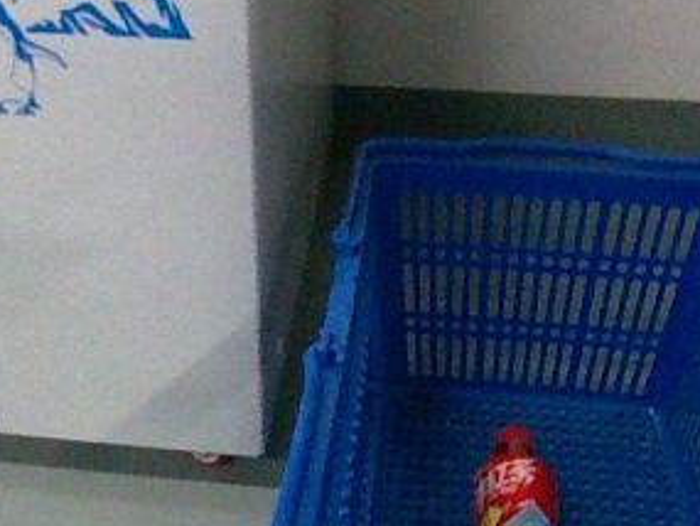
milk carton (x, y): Milk carton not found
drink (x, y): column 512, row 510
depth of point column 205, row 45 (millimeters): 586
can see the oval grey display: No
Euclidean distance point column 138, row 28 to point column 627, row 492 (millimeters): 525
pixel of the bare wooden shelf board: No bare wooden shelf board visible
